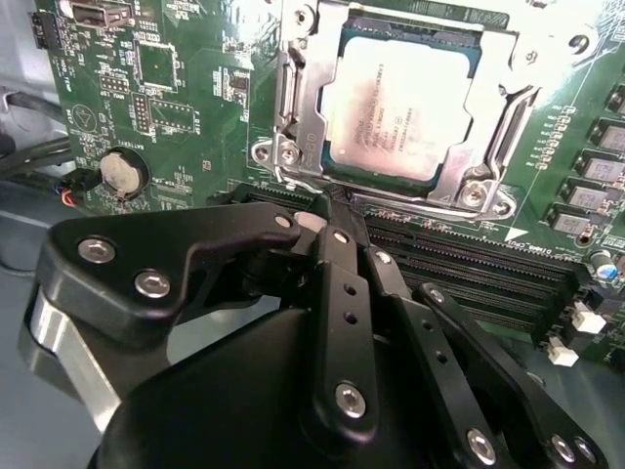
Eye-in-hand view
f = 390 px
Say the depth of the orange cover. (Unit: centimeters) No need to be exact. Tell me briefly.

I don't see any orange cover in this image.

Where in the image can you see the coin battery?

column 123, row 174

